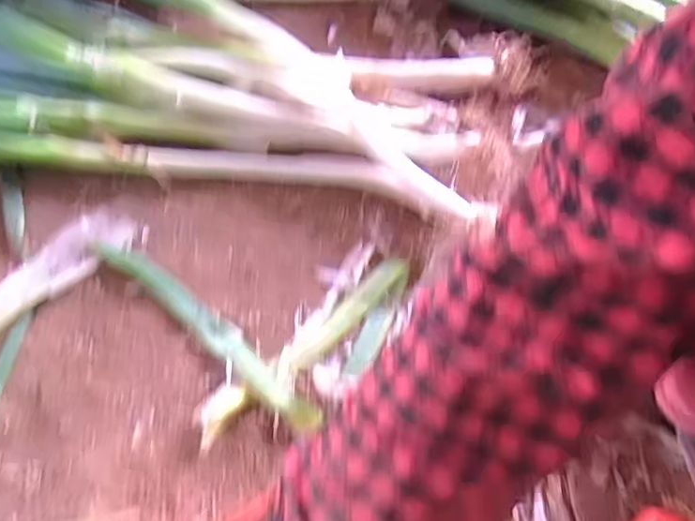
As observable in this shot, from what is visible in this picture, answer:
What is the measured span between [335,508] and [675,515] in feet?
0.823

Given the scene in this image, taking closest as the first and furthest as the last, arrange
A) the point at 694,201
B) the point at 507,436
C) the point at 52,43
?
1. the point at 694,201
2. the point at 507,436
3. the point at 52,43

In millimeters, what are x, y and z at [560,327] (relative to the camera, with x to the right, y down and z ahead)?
(78, 25, 204)

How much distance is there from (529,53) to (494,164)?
181 mm

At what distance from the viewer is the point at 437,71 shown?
584 mm

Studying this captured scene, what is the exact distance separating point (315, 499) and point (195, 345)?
9.76 inches

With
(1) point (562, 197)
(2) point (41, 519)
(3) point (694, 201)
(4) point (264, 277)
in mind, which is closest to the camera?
(3) point (694, 201)

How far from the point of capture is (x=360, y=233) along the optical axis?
52.7 cm

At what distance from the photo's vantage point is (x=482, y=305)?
8.47 inches

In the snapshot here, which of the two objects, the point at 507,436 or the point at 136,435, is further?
the point at 136,435

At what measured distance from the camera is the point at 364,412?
246 mm

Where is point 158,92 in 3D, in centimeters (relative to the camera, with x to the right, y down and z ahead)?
(-18.7, -16.6, 53.1)

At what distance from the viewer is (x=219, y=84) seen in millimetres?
534

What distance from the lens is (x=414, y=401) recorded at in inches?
9.06

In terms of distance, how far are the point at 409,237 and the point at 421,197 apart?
1.55 inches

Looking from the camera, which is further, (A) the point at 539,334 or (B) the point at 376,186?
(B) the point at 376,186

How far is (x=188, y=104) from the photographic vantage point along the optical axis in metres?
0.529

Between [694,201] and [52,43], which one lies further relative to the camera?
[52,43]

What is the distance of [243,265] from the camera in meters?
0.504

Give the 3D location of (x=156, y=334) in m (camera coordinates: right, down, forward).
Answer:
(-0.165, 0.064, 0.464)

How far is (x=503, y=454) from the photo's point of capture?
22.9cm

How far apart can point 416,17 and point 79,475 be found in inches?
23.48

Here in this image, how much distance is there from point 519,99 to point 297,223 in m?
0.291
